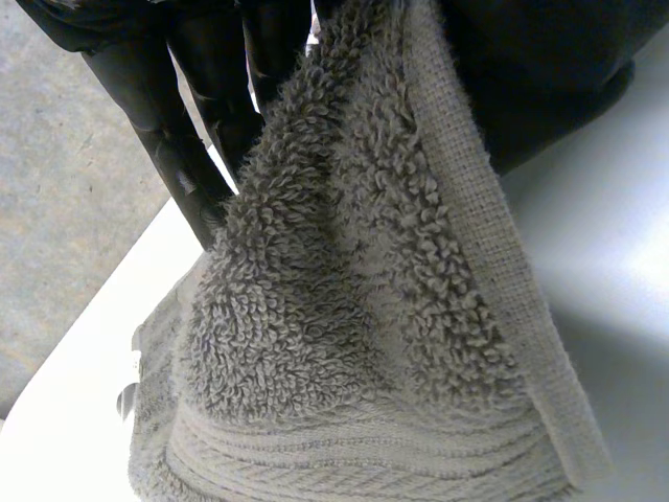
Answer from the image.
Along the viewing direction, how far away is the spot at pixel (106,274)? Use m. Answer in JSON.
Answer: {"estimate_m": 0.655}
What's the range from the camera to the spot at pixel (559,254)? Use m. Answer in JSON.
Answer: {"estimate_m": 0.311}
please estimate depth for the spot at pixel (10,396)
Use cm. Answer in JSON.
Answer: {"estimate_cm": 61.7}
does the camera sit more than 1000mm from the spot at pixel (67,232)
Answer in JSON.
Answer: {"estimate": false}
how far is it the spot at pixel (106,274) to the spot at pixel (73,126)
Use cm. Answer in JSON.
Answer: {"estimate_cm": 22.9}
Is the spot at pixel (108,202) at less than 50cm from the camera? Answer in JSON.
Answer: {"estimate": false}
